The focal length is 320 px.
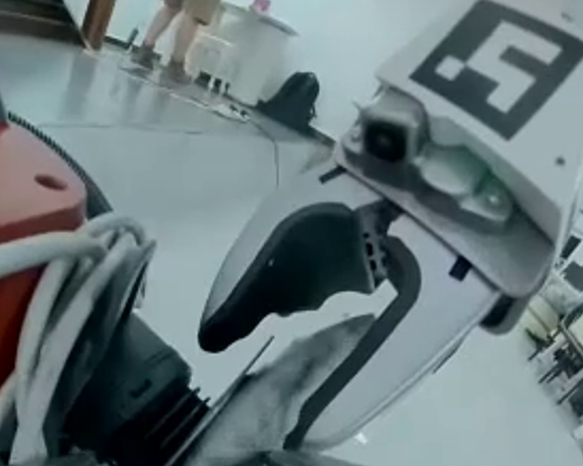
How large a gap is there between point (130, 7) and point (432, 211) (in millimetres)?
4556

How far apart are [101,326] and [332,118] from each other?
3.164 metres

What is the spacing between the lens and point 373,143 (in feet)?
0.465

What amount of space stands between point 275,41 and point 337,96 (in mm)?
709

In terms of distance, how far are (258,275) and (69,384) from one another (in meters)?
0.094

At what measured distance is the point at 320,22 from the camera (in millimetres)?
2887

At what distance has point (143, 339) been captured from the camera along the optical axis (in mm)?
114

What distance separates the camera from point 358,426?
10.1 cm

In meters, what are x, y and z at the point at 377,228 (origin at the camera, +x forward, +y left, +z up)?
(0.158, -0.040, 0.002)

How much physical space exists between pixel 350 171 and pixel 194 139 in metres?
0.875

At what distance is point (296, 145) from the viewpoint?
6.837ft

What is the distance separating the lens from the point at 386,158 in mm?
142

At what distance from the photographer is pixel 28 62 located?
922 mm

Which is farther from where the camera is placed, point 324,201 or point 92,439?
point 324,201

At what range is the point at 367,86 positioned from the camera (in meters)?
2.909

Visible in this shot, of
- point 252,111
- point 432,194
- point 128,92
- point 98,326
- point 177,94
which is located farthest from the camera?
point 252,111

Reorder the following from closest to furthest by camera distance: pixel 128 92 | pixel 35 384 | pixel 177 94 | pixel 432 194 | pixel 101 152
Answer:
pixel 35 384, pixel 432 194, pixel 101 152, pixel 128 92, pixel 177 94

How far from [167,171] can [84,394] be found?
1.983 ft

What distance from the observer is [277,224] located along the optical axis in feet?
0.509

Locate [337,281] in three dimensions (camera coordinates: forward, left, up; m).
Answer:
(0.189, -0.027, -0.027)

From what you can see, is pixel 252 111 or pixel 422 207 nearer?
pixel 422 207

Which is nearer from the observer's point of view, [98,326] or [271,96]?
[98,326]

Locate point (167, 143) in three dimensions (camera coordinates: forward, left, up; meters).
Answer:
(0.773, 0.298, 0.236)
